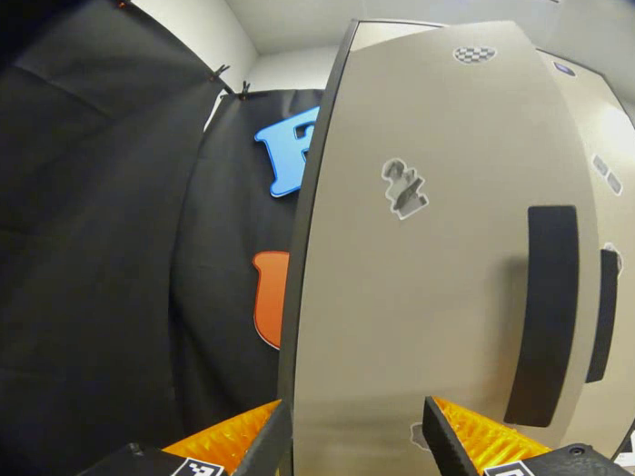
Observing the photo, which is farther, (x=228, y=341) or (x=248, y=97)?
(x=248, y=97)

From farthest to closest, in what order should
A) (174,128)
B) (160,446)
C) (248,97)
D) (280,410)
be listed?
(248,97) > (174,128) > (160,446) > (280,410)

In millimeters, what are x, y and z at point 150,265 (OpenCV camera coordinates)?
(-466, 68, 704)

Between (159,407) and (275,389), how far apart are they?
0.37 m

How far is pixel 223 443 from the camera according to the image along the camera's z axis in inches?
3.29

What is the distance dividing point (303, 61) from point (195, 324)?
1.52m

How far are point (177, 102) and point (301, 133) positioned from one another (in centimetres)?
48.3

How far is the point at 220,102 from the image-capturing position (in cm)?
107.5

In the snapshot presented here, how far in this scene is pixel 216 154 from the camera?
3.198 ft

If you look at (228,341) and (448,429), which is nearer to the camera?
(448,429)

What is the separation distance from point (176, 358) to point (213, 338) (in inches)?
5.61

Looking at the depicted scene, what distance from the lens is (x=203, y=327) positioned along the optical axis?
2.506 ft

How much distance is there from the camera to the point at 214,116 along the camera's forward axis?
1041 millimetres

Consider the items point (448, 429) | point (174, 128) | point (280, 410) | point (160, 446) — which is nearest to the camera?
point (448, 429)

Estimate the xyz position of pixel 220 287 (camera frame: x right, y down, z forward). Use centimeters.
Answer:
(-29.1, 15.6, 81.2)

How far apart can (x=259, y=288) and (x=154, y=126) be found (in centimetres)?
66.7

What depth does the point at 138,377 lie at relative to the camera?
1.901ft

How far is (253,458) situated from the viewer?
0.250 feet

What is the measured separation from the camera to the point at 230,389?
0.72 m

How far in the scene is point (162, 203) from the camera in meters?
0.77

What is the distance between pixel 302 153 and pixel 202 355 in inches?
31.50

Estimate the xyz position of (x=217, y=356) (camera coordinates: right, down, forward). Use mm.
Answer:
(-306, 374, 745)

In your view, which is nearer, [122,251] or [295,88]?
[122,251]
